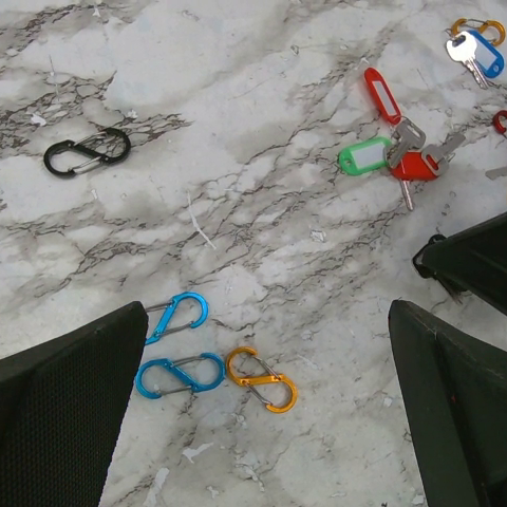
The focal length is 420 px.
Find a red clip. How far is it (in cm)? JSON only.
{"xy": [379, 90], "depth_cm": 32.0}
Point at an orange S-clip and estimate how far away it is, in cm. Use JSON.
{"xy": [274, 377], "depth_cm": 26.0}
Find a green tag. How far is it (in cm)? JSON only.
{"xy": [364, 157], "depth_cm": 30.9}
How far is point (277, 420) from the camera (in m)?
0.26
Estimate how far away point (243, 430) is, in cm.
25.4
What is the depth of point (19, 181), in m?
0.24
